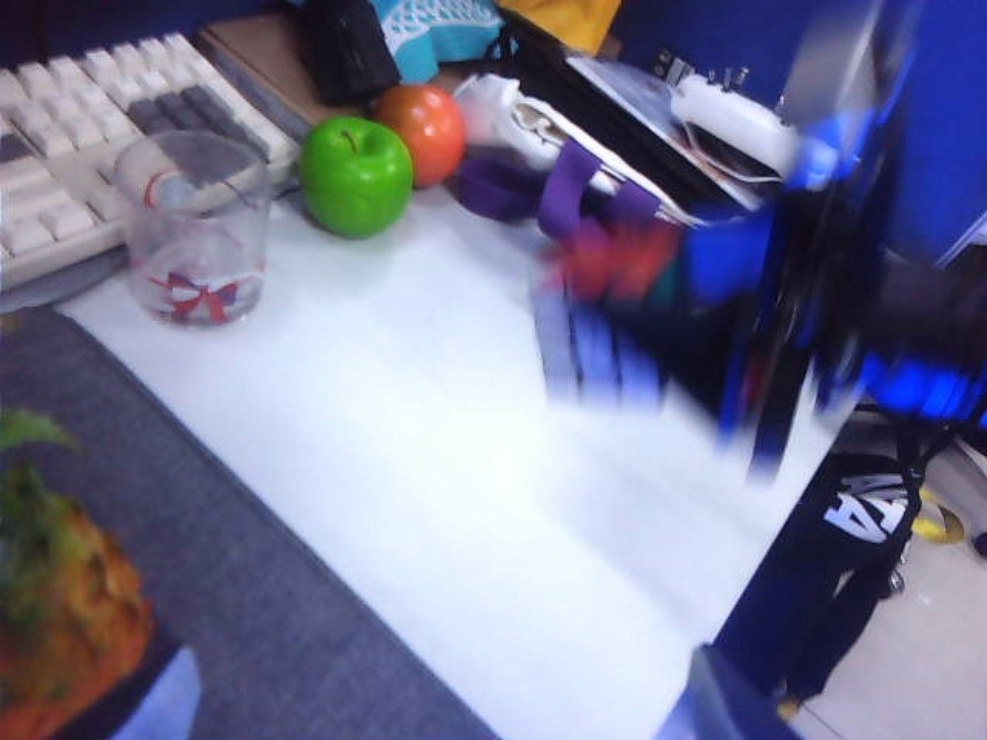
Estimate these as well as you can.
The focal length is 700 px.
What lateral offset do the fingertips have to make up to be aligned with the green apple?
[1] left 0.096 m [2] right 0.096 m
1
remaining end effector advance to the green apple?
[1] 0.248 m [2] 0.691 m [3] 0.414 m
3
